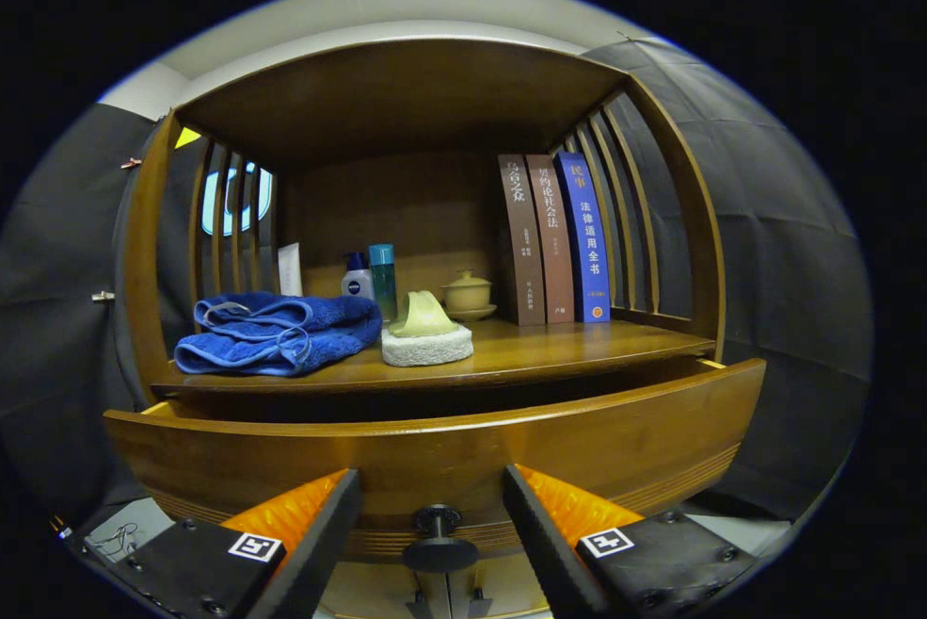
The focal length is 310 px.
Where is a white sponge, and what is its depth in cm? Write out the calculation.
Pixel: (426, 350)
Endpoints: (381, 348), (471, 343)
Size in pixels = √((471 - 381)² + (348 - 343)²) = 90 px
Actual size ≈ 6.9 cm
Depth = focal length · actual size / size in pixels = 310 · 6.9 / 90 = 23.8 cm
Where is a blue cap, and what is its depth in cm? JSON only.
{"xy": [380, 252], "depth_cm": 43.0}
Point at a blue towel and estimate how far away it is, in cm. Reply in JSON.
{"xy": [276, 333], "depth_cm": 24.2}
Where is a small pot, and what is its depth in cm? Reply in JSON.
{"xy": [468, 291], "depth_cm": 43.1}
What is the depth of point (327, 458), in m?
0.139
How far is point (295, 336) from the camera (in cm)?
25.3
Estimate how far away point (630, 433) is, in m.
0.142
